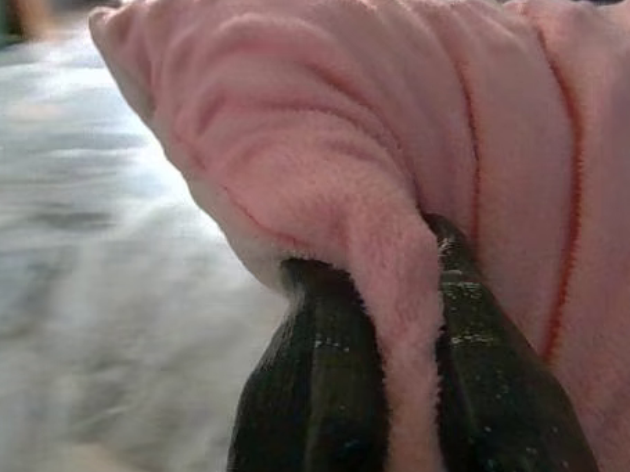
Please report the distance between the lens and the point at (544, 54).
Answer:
Close to 11.9 cm.
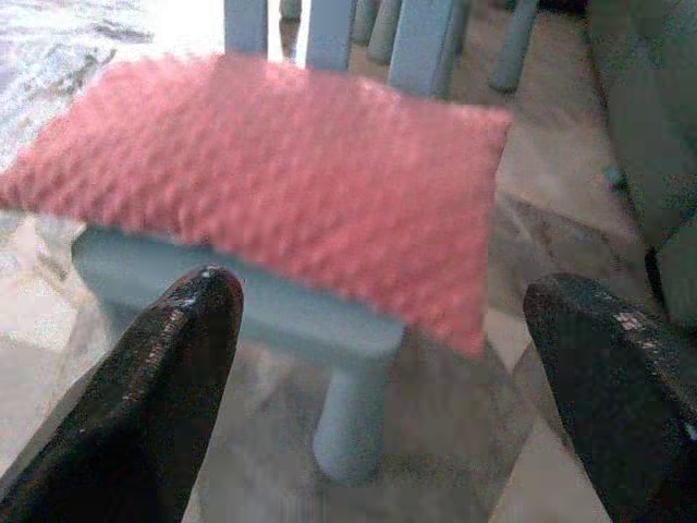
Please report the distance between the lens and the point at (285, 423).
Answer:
Close to 56.6 cm.
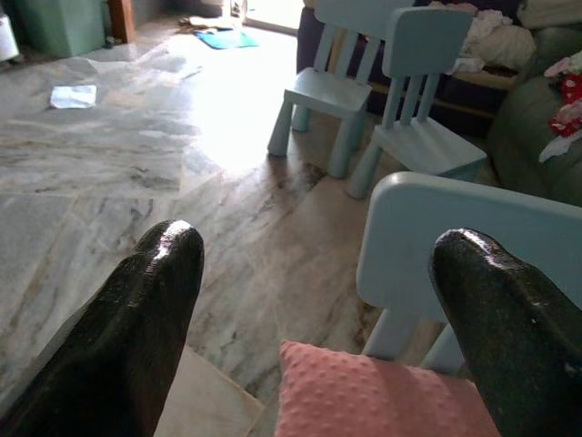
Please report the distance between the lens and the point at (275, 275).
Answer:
Close to 101.4 cm.
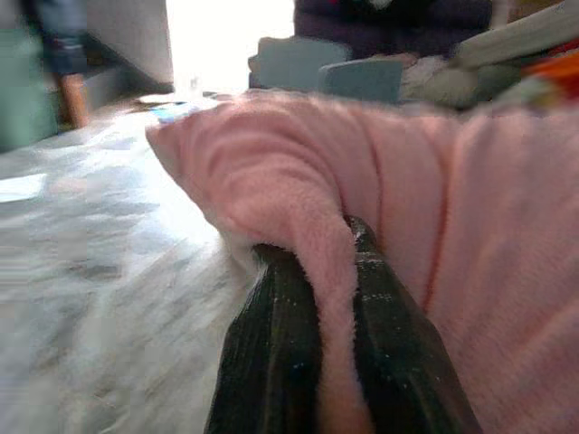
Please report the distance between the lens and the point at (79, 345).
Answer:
Close to 87.5 cm.
